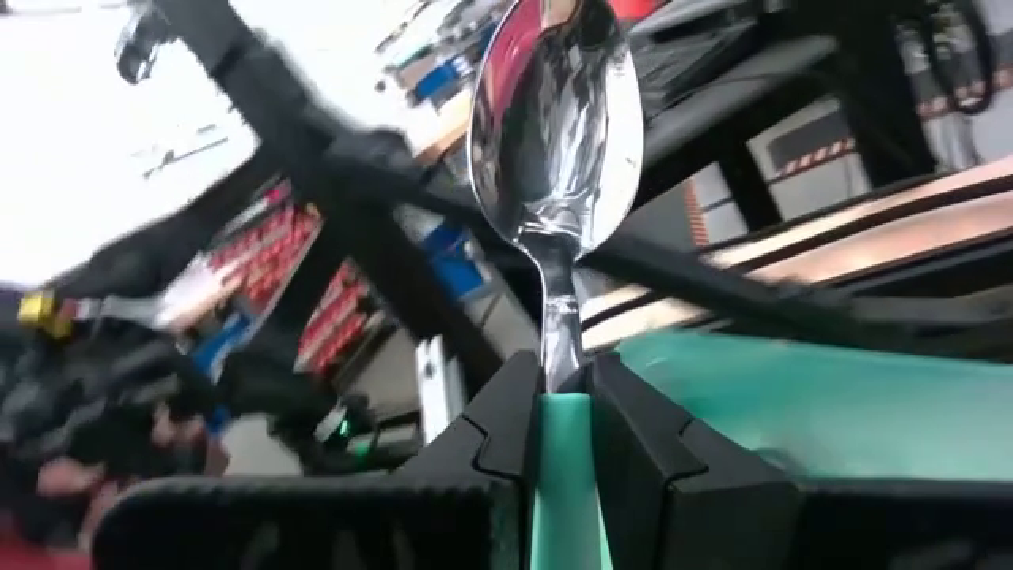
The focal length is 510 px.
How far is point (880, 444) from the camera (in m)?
0.224
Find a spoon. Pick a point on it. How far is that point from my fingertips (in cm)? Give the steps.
Where the fingertips would meet: pixel (561, 376), depth ≈ 10.9 cm
Spoon: pixel (557, 124), depth ≈ 11.6 cm
Ahead = object depth - fingertip depth = 11.6 - 10.9 = 0.7 cm
Right of the fingertips ≈ 0.0 cm
Down from the fingertips ≈ -5.6 cm
Straight-line distance = √(ahead² + right² + down²) = √(0.7² + 0.0² + (-5.6)²) = 5.6 cm
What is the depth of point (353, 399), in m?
0.527
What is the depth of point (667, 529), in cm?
6.1
